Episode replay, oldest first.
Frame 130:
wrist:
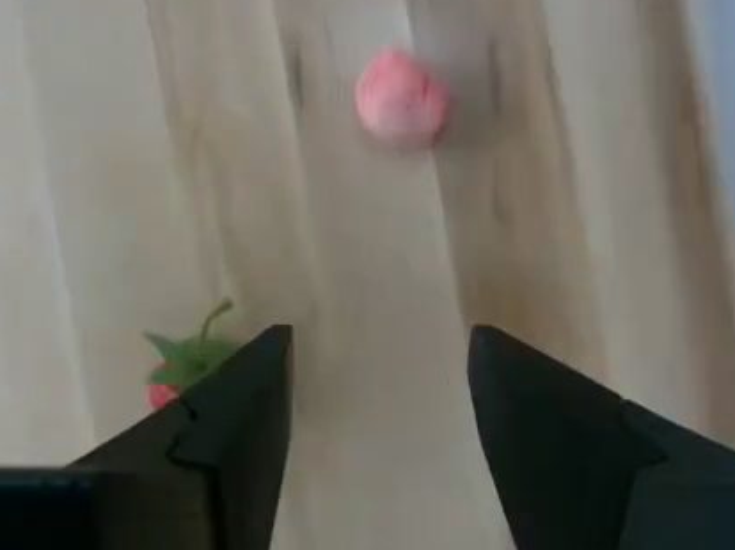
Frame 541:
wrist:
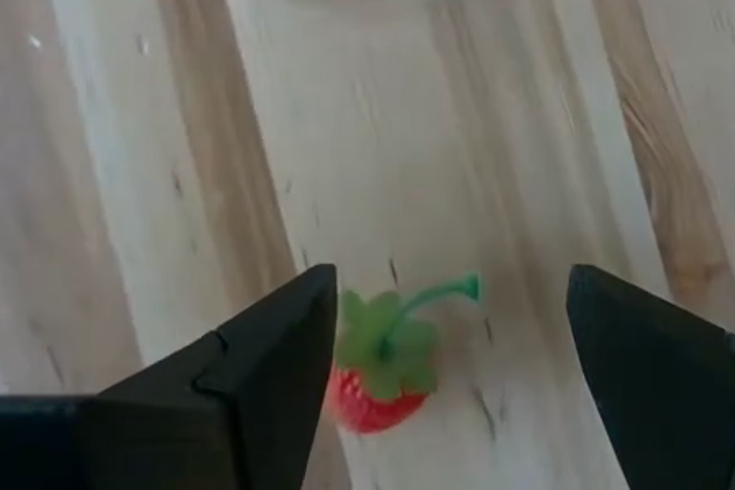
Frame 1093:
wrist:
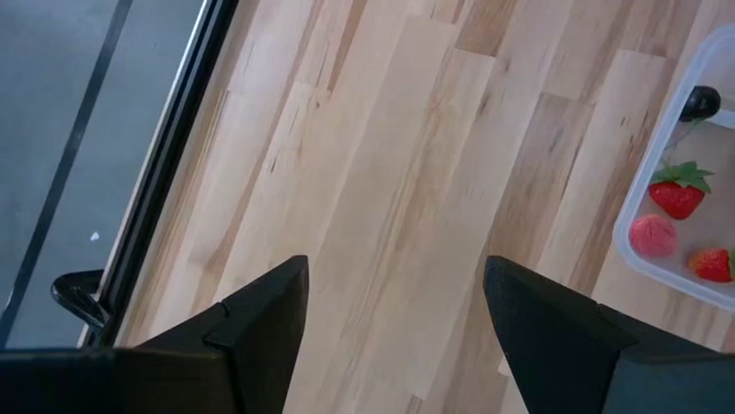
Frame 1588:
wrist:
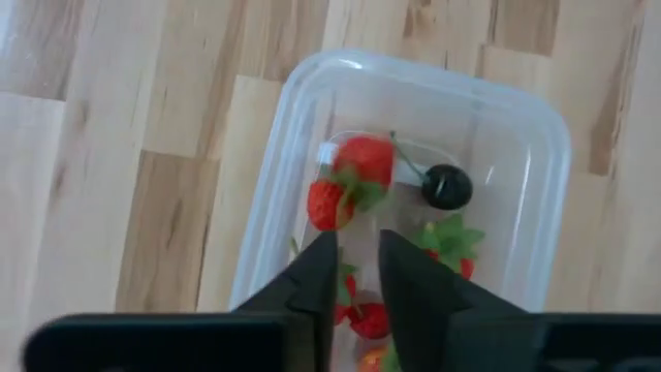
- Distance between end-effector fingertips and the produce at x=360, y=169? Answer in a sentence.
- The distance from the fingertips to the produce at x=360, y=169 is 6.0 centimetres.
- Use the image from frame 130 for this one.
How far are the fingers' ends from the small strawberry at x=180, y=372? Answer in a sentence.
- The separation between the fingertips and the small strawberry at x=180, y=372 measures 11.4 centimetres.
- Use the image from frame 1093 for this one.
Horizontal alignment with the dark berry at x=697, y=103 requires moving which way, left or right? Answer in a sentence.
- In the photo, the dark berry at x=697, y=103 is found to the right of the gripper.
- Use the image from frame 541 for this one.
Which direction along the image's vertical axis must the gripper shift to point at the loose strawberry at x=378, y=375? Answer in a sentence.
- To face the loose strawberry at x=378, y=375 head-on, the arm should shift in its camera frame down.
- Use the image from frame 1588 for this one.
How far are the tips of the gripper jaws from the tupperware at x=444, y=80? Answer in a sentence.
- The straight-line distance between the gripper tips and the tupperware at x=444, y=80 is 7.9 centimetres.
